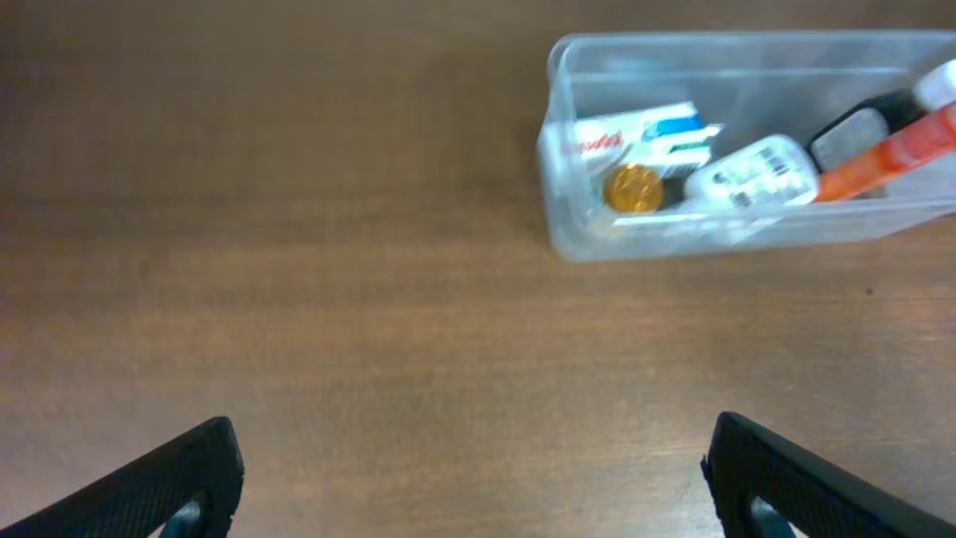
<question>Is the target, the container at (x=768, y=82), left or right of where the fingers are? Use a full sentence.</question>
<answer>To center on the container at (x=768, y=82), the arm must translate right.</answer>
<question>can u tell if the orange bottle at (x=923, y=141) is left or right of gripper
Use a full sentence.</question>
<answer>Relative to the gripper, the orange bottle at (x=923, y=141) is on the right.</answer>
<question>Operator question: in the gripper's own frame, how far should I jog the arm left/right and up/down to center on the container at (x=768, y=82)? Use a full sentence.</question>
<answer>The alignment correction needed for the container at (x=768, y=82) in the end effector's frame is 0.223 metres right and 0.039 metres up.</answer>
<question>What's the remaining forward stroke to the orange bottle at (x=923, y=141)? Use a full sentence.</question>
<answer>Depth-wise, along the approach, the orange bottle at (x=923, y=141) lies in front of the fingers by 0.247 metres.</answer>
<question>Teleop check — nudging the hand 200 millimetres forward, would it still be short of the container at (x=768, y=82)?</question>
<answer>yes</answer>
